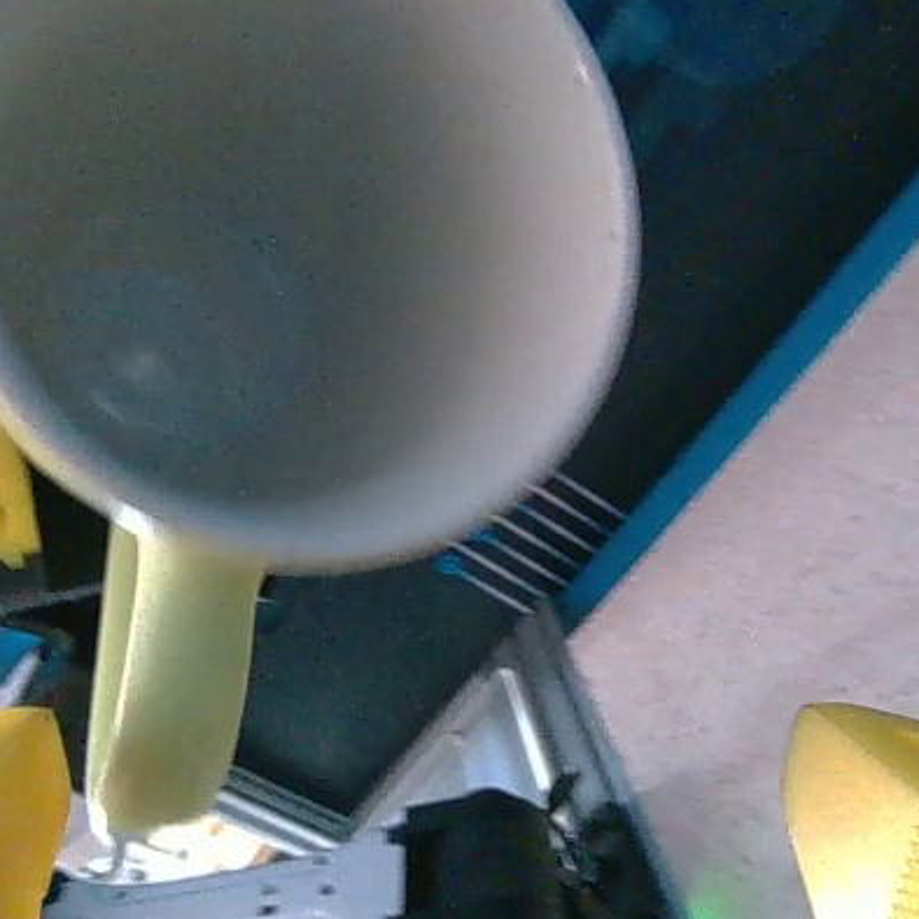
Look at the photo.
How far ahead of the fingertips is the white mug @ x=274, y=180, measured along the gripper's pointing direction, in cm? 6.7 centimetres
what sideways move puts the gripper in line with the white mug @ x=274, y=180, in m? 0.022 metres left
